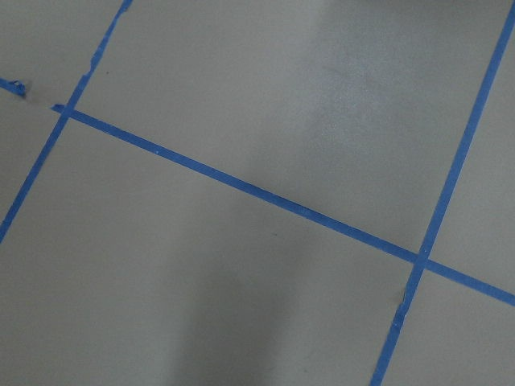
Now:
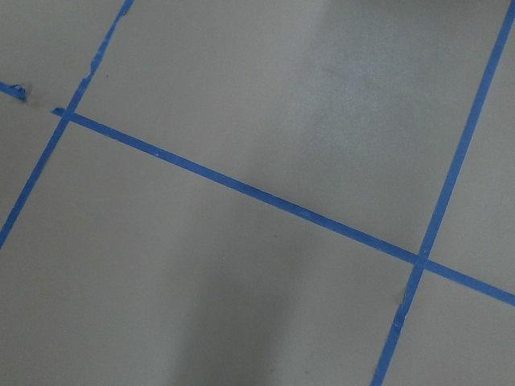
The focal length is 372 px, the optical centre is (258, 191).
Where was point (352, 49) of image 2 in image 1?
[353, 47]
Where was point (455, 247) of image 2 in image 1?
[455, 246]
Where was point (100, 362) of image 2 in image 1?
[98, 360]
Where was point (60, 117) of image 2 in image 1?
[60, 114]
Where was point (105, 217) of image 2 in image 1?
[104, 214]
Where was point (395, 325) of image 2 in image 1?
[395, 324]
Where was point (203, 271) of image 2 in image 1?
[203, 269]
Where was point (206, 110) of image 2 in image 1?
[206, 108]
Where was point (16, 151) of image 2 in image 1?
[15, 148]
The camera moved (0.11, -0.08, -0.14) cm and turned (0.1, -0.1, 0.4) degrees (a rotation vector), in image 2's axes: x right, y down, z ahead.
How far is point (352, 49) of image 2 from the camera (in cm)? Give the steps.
In image 1: (353, 47)
Lens distortion: small
With the camera's turn undone = (353, 47) rotated by (-0.1, 0.1, -0.4) degrees = (353, 47)
Disparity in y = 47 - 49 = -2 px, too small to triangulate
Depth by eye ≈ 40.3 cm
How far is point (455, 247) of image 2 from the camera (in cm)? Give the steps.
In image 1: (455, 246)
Lens distortion: small
With the camera's turn undone = (455, 246) rotated by (-0.1, 0.1, -0.4) degrees = (456, 245)
Disparity in y = 245 - 247 = -2 px, too small to triangulate
Depth by eye ≈ 36.3 cm
